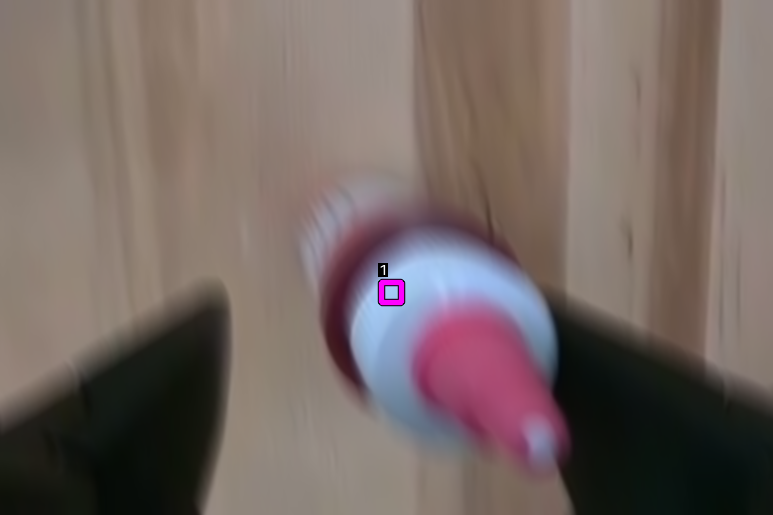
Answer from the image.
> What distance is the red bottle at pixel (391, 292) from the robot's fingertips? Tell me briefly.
Measured from the fingertips, the red bottle at pixel (391, 292) is 19mm away.
